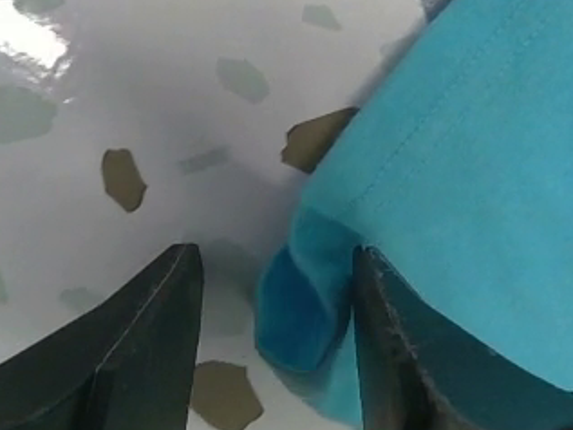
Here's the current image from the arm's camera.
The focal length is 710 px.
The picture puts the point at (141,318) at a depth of 10 centimetres.
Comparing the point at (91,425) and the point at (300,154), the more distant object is the point at (300,154).
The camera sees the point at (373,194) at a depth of 15 centimetres.
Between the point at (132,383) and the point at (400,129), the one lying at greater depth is the point at (400,129).
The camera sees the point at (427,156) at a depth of 15 centimetres.
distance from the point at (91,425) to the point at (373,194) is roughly 9 centimetres
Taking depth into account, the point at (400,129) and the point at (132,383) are 8 centimetres apart.
